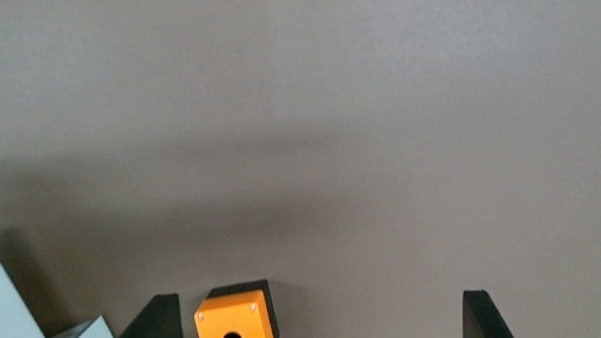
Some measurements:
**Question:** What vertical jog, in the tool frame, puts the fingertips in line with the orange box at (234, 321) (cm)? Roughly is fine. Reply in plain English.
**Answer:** For the arm to point straight at the orange box at (234, 321), its up/down shift in the gripper's frame is 19 centimetres down.

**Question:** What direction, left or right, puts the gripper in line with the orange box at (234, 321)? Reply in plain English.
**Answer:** Aligning the TCP with the orange box requires a shift to the left.

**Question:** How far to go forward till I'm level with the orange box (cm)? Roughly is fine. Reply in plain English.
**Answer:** The gripper's remaining advance to be level with the orange box is 34 centimetres.

